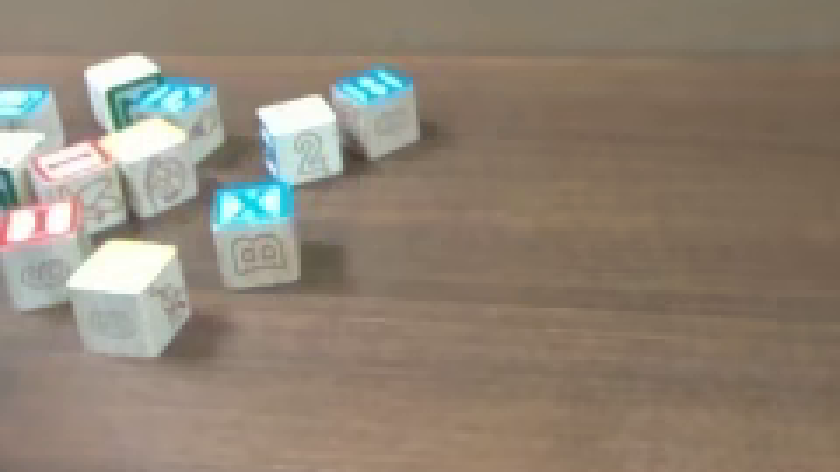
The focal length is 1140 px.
Is the cube located at [127, 284] too wide to fit in the gripper, which opens to 9.7 cm?
(a) No
(b) Yes
Answer: (a)
On screen, must the red-lettered block located at [75, 173] move down or up to reach the cube located at [127, 284]?
(a) up
(b) down
Answer: (b)
